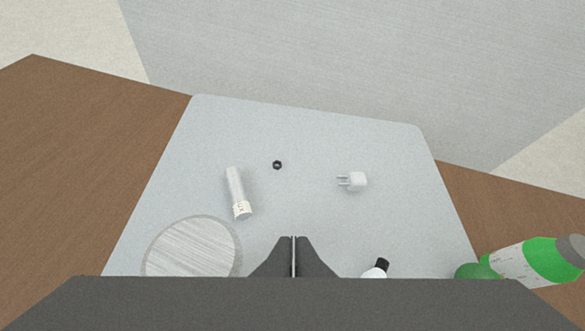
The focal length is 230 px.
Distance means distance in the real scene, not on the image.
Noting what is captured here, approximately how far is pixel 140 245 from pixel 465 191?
46.0 centimetres

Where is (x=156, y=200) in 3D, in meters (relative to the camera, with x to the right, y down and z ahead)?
(-0.168, 0.043, 0.278)

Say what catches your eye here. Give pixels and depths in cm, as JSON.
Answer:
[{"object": "battery", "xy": [237, 194], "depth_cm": 27.6}, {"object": "nut", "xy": [276, 163], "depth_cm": 33.7}, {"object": "can", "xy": [194, 249], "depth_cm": 12.6}, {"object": "charger", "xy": [354, 181], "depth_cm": 31.1}, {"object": "bottle", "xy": [540, 261], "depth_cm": 22.7}]

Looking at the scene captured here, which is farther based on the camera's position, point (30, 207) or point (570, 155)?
point (570, 155)

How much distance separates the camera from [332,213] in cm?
30.3

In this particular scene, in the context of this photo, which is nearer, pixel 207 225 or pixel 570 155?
pixel 207 225

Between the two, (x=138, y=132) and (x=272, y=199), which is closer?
(x=272, y=199)

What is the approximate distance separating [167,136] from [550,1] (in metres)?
0.684

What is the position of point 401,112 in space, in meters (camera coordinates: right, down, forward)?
(0.297, -0.146, 0.617)

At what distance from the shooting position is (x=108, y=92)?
0.378m

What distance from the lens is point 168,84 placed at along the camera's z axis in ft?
2.354

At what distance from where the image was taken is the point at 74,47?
1.561m

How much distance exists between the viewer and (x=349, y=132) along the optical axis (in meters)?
0.405

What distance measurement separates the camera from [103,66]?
58.59 inches

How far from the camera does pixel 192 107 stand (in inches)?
15.12

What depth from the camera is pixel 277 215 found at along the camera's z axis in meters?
0.290

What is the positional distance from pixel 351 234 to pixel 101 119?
15.73 inches

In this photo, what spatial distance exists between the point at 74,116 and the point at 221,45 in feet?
1.207
